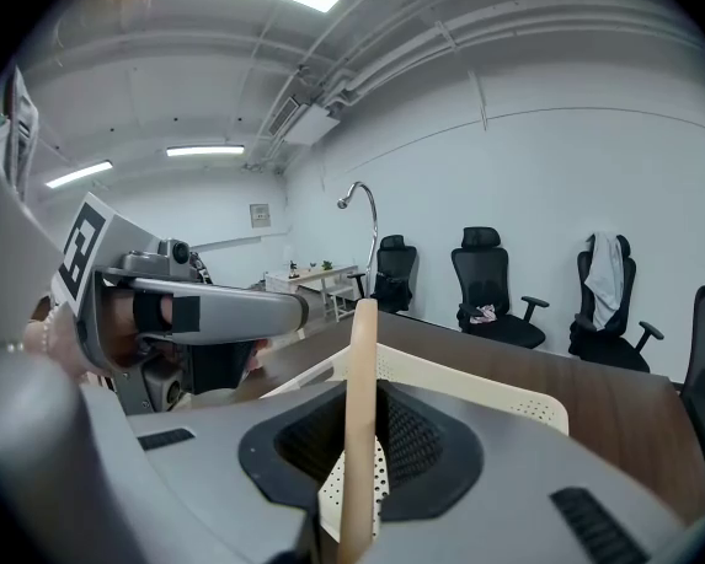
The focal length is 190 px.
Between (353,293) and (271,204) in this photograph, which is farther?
(271,204)

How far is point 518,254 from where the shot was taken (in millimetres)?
1198

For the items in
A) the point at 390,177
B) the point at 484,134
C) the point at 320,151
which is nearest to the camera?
the point at 484,134

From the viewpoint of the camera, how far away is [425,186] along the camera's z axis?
175.3cm

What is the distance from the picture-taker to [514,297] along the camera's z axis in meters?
1.270

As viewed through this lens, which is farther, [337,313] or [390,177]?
[337,313]

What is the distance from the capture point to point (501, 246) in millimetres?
1305

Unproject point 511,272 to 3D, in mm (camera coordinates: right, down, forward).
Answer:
(1352, -99, 1272)

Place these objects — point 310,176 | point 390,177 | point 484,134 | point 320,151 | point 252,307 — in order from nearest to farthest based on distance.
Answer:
point 252,307, point 484,134, point 390,177, point 320,151, point 310,176

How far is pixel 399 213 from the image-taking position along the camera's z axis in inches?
81.97

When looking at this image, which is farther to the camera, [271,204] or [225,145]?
[271,204]

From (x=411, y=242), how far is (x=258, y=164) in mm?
3934

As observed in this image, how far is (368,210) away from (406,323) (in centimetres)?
206.9

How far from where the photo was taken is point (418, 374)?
0.288 meters

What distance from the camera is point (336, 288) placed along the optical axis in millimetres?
2804

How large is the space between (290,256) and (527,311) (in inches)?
93.32

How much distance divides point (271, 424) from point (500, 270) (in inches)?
69.12

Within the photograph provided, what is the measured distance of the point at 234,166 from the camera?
347.2 cm

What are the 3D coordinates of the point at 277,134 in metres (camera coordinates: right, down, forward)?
(-1.206, -2.302, 2.415)

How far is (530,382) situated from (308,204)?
4100mm

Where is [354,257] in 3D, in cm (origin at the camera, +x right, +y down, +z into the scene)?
(3.6, -38.0, 285.1)

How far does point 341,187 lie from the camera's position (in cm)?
277.0

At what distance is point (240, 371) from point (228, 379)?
0.58 inches
